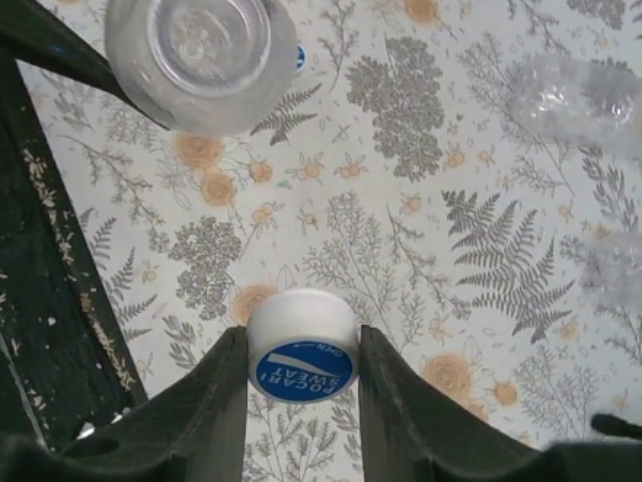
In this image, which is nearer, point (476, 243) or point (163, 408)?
point (163, 408)

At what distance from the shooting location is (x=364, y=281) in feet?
1.607

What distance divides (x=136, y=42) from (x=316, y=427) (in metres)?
0.373

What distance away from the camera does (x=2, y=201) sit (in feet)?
1.516

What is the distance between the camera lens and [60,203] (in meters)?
0.470

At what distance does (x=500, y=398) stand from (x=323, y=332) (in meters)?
0.403

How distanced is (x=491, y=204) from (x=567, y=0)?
0.703ft

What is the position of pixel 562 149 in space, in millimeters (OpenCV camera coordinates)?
(222, -84, 530)

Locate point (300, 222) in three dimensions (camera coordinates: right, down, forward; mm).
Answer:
(-17, -16, 489)

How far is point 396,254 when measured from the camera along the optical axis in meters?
0.497

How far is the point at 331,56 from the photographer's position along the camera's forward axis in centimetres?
51.1

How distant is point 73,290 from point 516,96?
423 millimetres

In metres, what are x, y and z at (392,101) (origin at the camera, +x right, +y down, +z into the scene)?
(0.063, -0.124, 0.513)

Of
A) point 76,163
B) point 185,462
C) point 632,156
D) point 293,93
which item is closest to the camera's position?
point 185,462

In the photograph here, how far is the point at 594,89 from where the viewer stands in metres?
0.539

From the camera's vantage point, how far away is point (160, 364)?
45.8 centimetres

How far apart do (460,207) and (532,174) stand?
7.6 centimetres

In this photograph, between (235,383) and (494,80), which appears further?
(494,80)

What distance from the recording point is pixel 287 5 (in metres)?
0.510

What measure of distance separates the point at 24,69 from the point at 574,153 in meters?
0.487

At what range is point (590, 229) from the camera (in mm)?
524

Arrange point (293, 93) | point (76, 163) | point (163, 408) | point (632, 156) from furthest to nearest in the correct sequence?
1. point (632, 156)
2. point (293, 93)
3. point (76, 163)
4. point (163, 408)

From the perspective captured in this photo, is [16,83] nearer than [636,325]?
Yes
